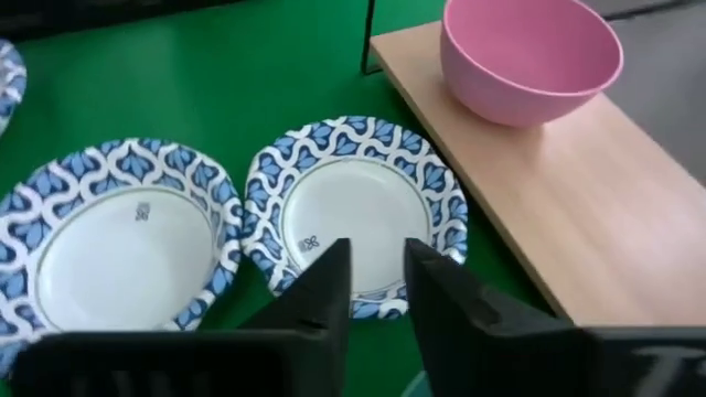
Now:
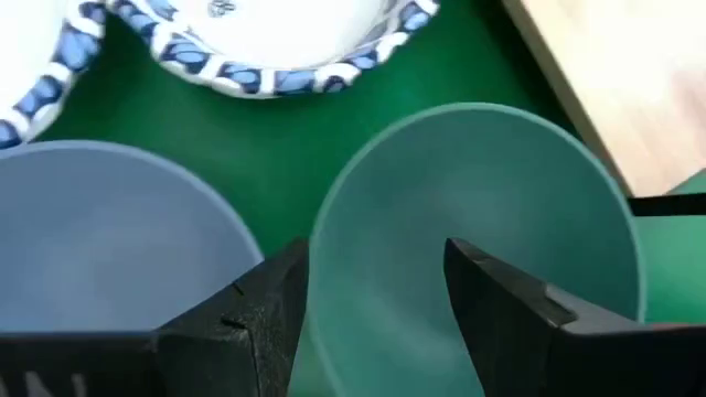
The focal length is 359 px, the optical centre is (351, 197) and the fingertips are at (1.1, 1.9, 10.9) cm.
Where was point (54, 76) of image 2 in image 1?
[202, 300]
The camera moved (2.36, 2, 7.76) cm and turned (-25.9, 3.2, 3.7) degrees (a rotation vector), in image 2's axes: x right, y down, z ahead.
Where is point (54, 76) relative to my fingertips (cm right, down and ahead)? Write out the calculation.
In image 1: (202, 300)
Lens distortion: small
With the camera's turn undone = (202, 300) rotated by (25.9, -3.2, -3.7) degrees = (184, 145)
Shift in x = 184 - 54 = 130 px
Pixels from centre = 184 - 351 = -167 px
Depth = (focal length × move right - pixels from centre × move ahead) / shift = (359 × 2.36 - (-167) × 7.76) / 130 = (847.24 - (-1295.92)) / 130 = 2143.16 / 130 = 16.5 cm
Right of the camera ≈ -13.9 cm
Down from the camera ≈ -5.7 cm
From the fingertips = (right, down, depth) - fingertips = (-13.9, -5.7, 16.5) - (1.1, 1.9, 10.9) = (-15.0, -7.6, 5.6) cm
Between the fingers? no
